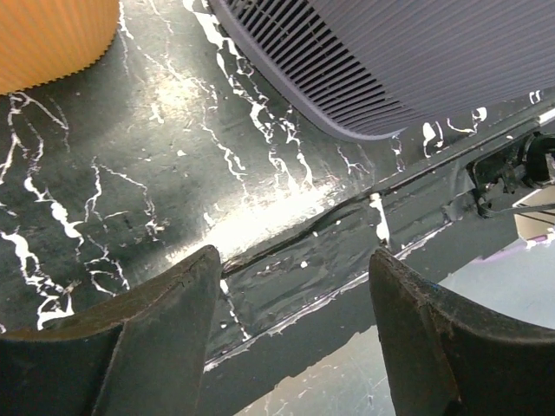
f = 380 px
Tell me the along-axis distance from the gripper's tips to the grey basket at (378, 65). Measure in millimetres. Digits only.
138
How far is the beige bin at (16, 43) from the end of the gripper fingers in millimetres? Digits only.
169
Estimate the left/right move needed to align the gripper with the grey basket. Measure in millimetres.
right: 52
